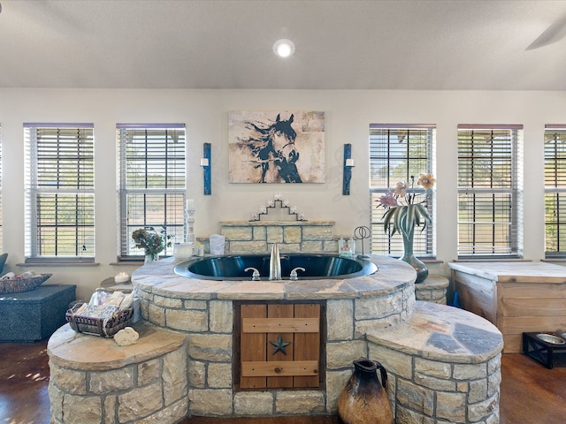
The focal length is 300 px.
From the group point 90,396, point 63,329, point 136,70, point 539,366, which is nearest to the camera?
point 90,396

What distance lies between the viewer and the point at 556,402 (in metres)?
1.89

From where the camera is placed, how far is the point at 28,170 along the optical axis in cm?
322

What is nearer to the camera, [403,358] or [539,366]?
[403,358]

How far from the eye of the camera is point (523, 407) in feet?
6.01

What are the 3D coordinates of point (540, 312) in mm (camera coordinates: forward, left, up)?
(2570, -2233, -869)

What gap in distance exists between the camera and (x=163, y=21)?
2.46m

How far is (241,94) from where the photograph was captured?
3.24 meters

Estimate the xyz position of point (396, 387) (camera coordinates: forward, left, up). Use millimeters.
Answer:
(1676, -642, -991)

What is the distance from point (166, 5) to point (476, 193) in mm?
3576

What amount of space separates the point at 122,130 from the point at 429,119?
341 cm

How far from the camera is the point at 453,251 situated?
334 cm

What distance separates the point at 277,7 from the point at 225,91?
1105 millimetres

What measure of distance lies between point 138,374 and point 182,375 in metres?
0.27

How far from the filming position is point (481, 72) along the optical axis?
3025 millimetres

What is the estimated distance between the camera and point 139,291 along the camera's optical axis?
200 centimetres

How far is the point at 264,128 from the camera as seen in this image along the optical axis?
10.6ft

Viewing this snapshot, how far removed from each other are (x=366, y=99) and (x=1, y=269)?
4250 millimetres

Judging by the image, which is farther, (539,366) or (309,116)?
(309,116)

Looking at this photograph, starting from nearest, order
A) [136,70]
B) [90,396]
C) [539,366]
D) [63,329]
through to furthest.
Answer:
1. [90,396]
2. [63,329]
3. [539,366]
4. [136,70]

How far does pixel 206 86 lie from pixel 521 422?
3.68m

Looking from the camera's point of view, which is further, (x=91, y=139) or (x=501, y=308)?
(x=91, y=139)

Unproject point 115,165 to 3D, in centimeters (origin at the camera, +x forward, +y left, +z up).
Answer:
(323, 182, 50)
